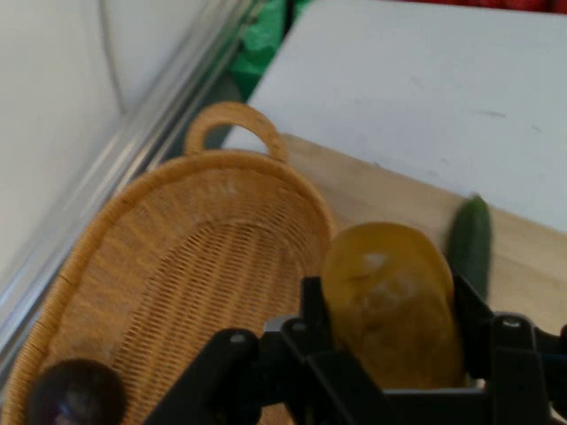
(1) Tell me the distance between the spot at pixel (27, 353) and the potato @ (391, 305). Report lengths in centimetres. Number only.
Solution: 42.4
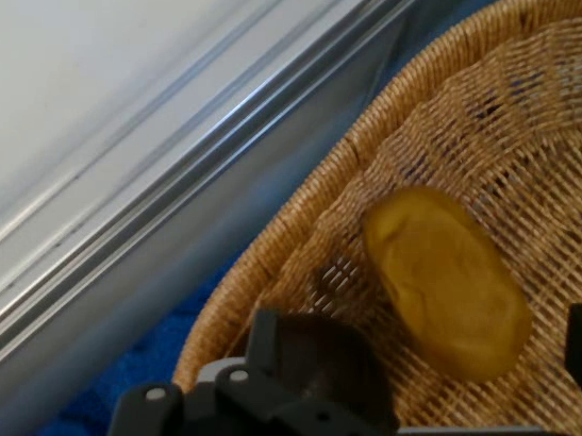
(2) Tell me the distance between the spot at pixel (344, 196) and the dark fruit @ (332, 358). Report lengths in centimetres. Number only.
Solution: 7.8
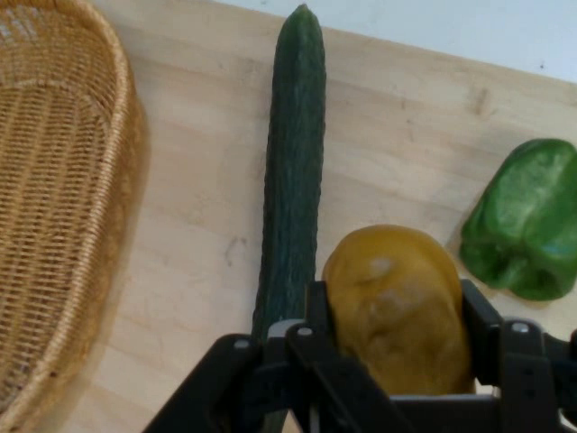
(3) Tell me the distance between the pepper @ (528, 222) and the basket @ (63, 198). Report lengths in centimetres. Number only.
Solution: 31.5
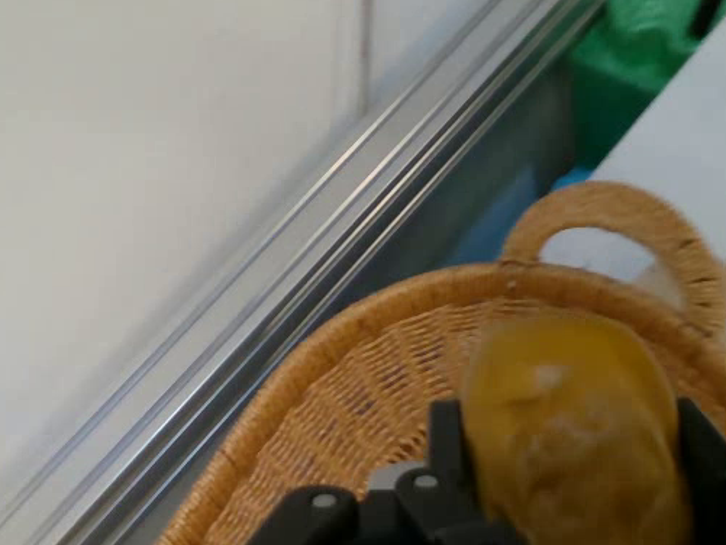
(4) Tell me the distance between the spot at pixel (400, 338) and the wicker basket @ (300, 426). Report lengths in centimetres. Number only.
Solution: 7.0
